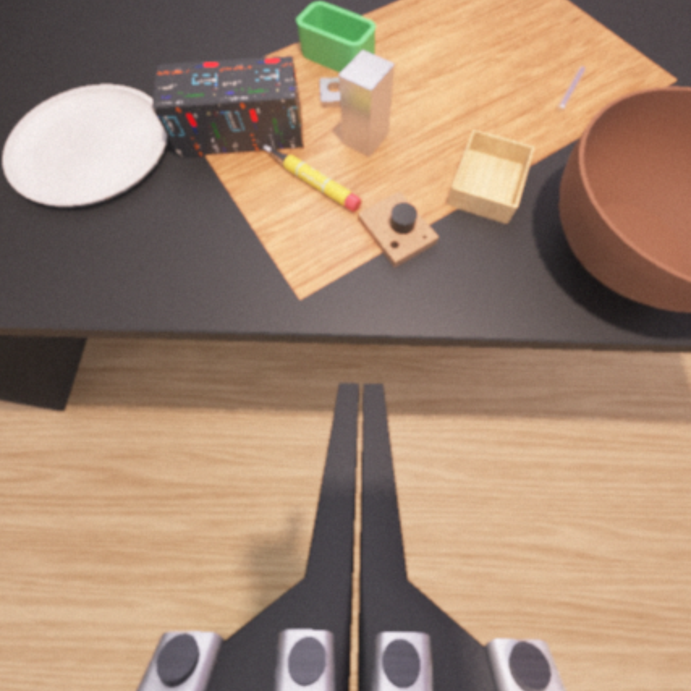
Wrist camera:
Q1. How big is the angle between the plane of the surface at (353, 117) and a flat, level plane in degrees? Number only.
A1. 90

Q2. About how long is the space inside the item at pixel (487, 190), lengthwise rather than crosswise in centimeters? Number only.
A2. 9

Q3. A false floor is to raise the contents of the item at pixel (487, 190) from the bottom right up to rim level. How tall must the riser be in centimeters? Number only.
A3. 3

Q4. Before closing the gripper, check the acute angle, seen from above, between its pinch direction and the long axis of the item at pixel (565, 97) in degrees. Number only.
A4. 61

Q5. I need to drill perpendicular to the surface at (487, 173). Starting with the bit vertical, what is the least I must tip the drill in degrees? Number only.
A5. 0

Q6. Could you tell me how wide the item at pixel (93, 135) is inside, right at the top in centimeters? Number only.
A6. 18

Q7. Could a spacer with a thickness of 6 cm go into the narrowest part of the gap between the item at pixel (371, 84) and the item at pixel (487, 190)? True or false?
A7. True

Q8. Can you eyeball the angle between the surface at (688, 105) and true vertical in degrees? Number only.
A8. 3

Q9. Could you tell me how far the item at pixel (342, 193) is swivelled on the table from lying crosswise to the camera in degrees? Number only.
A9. 38

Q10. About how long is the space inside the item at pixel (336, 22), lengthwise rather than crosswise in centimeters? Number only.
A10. 9

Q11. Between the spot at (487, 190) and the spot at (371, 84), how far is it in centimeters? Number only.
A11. 17

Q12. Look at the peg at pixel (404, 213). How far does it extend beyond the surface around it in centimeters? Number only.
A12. 2

